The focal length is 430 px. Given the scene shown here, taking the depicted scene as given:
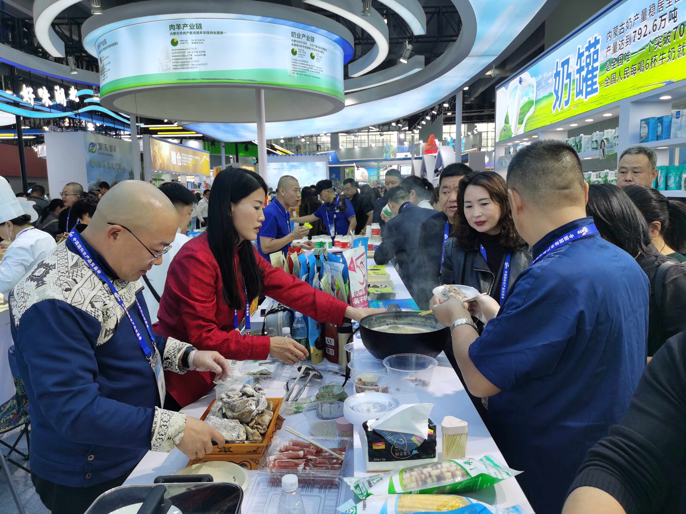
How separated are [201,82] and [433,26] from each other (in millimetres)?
11595

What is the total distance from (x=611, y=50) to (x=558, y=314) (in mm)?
5186

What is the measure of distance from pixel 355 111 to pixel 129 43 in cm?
768

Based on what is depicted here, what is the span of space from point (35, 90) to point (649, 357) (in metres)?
14.6

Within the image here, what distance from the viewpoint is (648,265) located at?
196 centimetres

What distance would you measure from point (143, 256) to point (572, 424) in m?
1.34

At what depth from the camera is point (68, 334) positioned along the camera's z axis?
44.1 inches

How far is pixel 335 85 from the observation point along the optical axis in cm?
477

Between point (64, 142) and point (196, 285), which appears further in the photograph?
point (64, 142)

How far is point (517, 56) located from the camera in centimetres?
1405

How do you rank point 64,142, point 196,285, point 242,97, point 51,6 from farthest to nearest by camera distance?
point 64,142 > point 242,97 > point 51,6 > point 196,285

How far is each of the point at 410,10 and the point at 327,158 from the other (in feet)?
30.8

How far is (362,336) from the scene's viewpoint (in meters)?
1.68

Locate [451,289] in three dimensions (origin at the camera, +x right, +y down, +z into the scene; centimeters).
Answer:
(47, 14, 189)

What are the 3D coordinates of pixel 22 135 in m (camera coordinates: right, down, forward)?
(-12.61, -4.80, 17.05)

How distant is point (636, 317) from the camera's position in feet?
4.06

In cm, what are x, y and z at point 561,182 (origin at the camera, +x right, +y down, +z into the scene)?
(64, -22, 127)

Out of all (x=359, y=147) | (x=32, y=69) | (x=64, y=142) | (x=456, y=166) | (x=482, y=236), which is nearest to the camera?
(x=482, y=236)

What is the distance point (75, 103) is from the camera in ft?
59.5

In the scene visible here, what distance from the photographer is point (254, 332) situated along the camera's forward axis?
233 cm

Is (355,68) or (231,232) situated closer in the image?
(231,232)

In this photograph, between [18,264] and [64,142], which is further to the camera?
[64,142]

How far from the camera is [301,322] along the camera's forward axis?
7.12 ft
